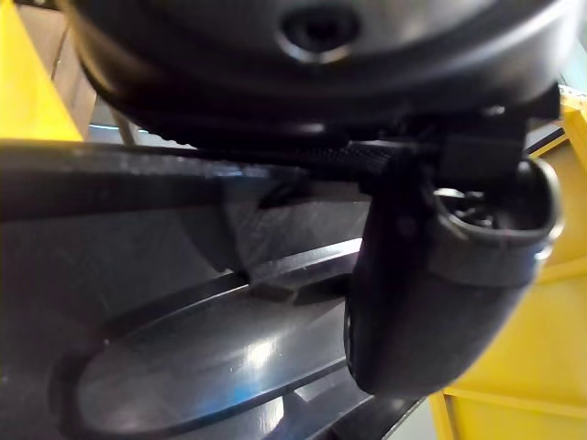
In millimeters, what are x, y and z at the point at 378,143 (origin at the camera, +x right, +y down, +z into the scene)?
(16, -20, 60)

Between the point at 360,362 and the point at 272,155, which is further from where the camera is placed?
the point at 360,362

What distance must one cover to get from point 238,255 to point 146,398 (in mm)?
57

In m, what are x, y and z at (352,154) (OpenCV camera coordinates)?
(0.010, -0.019, 0.063)

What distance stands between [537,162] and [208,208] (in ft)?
0.221

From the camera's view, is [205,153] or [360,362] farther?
[360,362]

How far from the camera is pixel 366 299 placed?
0.227 feet

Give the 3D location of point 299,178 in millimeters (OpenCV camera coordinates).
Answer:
(-2, -14, 65)

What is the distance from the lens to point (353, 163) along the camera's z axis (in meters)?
0.063

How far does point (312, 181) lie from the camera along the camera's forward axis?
6.6cm

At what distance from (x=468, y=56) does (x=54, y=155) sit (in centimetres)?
7.3

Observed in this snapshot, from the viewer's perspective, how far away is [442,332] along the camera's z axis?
6.3 cm

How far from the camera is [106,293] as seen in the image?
62mm

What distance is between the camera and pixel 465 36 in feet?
0.142

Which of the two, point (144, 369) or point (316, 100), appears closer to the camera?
point (316, 100)

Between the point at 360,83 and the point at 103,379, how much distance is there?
0.093 m

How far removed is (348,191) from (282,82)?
0.030 meters

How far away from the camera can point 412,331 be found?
6.6 centimetres

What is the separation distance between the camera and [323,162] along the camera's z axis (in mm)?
63

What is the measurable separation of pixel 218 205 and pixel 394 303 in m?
0.046

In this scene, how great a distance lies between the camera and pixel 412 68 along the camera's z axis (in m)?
0.048
